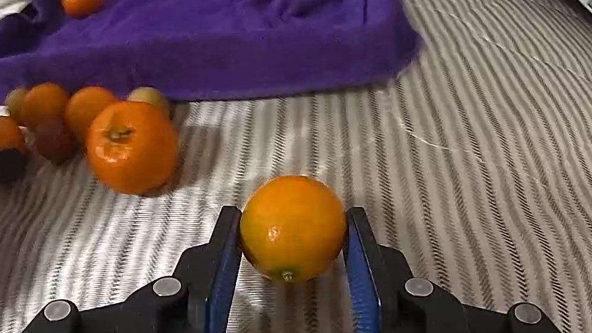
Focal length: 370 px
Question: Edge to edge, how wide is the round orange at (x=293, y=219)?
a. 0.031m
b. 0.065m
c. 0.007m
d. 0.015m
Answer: a

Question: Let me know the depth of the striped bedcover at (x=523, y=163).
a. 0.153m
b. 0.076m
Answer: a

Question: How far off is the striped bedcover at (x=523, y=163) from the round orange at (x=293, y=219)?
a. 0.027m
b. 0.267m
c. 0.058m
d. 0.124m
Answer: d

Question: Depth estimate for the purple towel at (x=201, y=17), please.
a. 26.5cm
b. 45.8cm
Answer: a

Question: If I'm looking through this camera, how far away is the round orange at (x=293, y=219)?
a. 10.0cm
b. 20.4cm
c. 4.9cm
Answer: a

